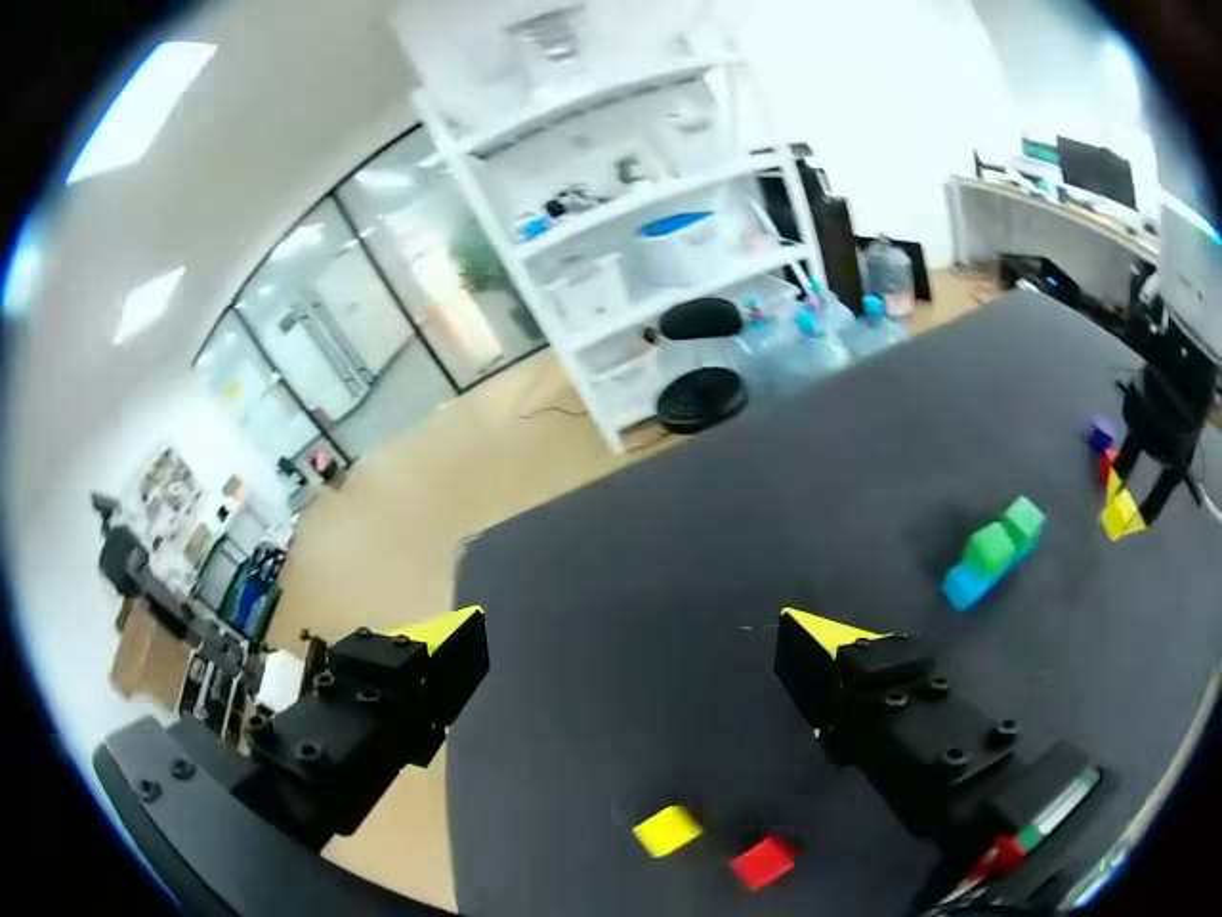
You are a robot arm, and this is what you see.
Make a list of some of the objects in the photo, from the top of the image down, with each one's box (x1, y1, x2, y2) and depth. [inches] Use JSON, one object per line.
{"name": "white shelf", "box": [516, 153, 781, 260], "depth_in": 46.7}
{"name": "white plastic bin", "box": [634, 210, 727, 287], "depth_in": 50.6}
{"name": "white shelf", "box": [567, 245, 810, 352], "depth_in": 54.9}
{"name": "white plastic bin", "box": [544, 254, 630, 331], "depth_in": 54.2}
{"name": "clear plastic water bottle", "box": [806, 281, 855, 334], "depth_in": 49.5}
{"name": "clear plastic water bottle", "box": [844, 296, 909, 359], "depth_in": 44.4}
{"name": "clear plastic water bottle", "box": [739, 296, 785, 397], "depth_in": 52.9}
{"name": "clear plastic water bottle", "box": [781, 309, 852, 390], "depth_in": 46.2}
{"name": "white plastic bin", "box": [590, 348, 661, 428], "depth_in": 64.6}

